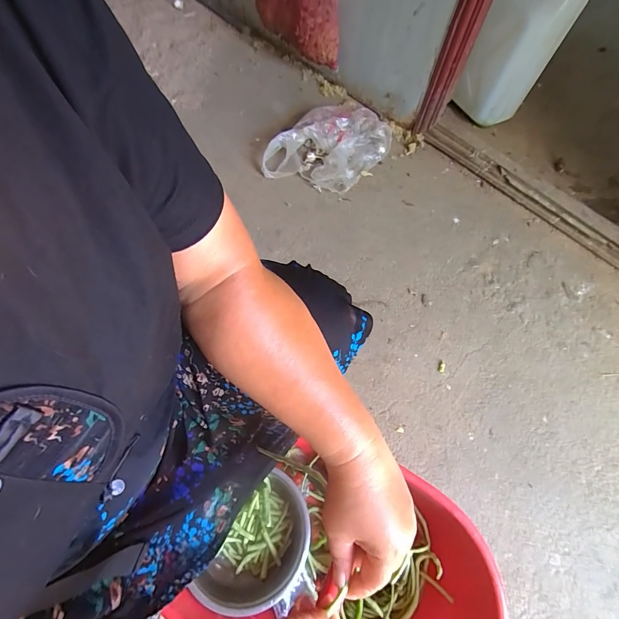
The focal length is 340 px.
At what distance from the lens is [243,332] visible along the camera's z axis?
26.3 cm

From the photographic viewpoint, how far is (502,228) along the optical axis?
961 mm

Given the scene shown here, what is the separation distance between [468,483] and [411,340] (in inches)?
12.58

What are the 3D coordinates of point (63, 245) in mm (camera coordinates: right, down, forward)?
(-120, -31, 166)

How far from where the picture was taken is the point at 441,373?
0.799 metres

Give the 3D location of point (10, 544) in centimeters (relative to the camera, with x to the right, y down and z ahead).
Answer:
(-16.1, 12.7, 18.3)

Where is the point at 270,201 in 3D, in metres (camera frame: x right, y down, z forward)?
(-0.113, -0.311, 0.977)

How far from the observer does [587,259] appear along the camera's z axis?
0.936m

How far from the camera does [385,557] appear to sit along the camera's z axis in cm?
26.3

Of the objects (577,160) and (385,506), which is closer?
(385,506)

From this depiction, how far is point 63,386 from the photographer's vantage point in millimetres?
185

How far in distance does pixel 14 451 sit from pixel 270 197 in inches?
35.51

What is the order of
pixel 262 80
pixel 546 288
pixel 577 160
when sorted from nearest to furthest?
pixel 546 288 < pixel 577 160 < pixel 262 80

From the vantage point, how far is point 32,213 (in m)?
0.153

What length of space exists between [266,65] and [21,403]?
1.397 metres

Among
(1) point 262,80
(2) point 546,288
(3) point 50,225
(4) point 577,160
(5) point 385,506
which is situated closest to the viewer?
(3) point 50,225

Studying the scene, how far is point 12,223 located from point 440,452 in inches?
31.06

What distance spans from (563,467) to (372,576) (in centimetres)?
68.7

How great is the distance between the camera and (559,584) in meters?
0.647

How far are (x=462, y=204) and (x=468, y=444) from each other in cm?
67.3

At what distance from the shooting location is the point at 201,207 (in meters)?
0.235
